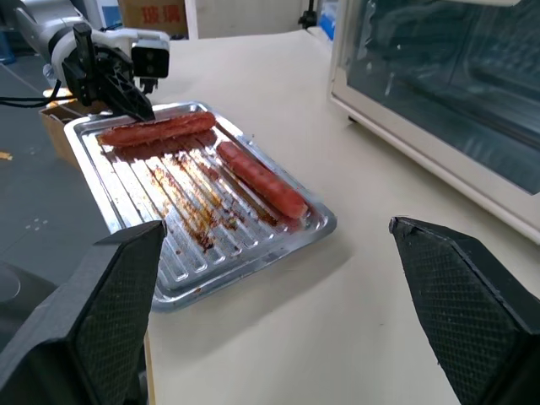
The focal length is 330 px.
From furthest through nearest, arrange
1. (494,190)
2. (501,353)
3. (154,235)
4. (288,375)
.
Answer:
(494,190)
(288,375)
(154,235)
(501,353)

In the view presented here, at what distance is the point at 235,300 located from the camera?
0.666 ft

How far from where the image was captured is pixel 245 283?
0.21 m

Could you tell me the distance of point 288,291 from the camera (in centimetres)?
21.0

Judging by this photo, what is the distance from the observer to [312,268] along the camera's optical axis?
0.22m

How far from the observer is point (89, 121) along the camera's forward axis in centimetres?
32.8

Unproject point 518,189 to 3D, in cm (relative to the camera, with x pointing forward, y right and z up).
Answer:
(23.9, 18.3, 0.9)

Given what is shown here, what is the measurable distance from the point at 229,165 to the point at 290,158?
65mm

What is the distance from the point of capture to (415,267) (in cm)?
8.9

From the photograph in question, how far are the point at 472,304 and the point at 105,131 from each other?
343 millimetres

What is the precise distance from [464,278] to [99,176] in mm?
284

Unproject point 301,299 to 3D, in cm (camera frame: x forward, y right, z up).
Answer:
(20.6, 2.2, -6.1)

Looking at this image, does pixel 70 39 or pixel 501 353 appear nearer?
pixel 501 353

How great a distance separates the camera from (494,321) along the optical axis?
6.0 centimetres

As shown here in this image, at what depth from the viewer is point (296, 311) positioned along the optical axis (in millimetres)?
200

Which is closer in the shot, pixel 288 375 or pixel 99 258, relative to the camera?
pixel 99 258

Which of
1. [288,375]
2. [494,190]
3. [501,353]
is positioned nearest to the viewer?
[501,353]

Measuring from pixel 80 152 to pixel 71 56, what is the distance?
11.3 cm

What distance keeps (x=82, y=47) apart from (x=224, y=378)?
0.32 metres

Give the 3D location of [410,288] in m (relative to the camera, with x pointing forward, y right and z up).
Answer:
(0.091, 0.040, -0.024)

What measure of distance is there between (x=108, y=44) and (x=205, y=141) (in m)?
0.14

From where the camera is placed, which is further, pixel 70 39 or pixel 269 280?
pixel 70 39

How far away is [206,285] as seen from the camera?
205mm
